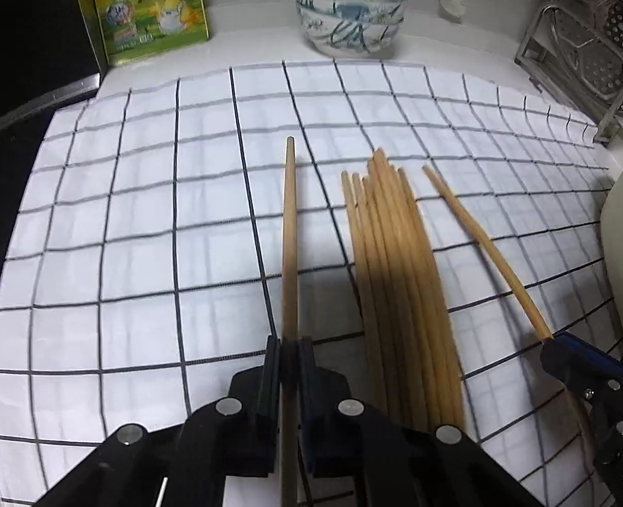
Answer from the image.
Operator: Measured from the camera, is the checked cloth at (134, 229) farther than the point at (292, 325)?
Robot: Yes.
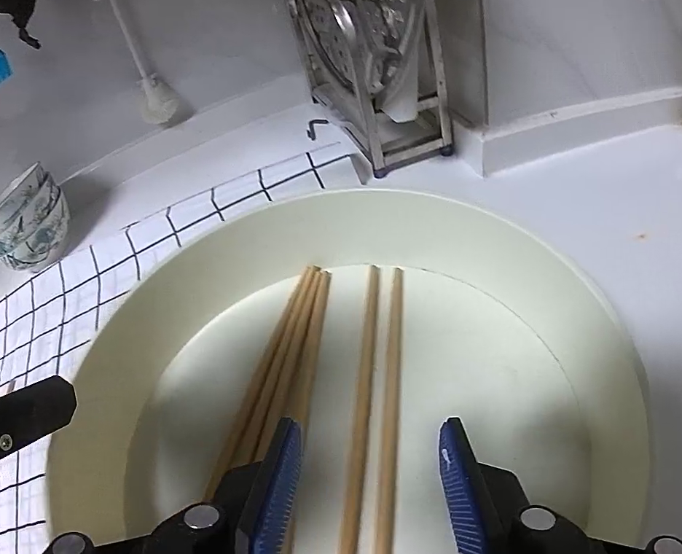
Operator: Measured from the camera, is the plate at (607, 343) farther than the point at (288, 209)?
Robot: No.
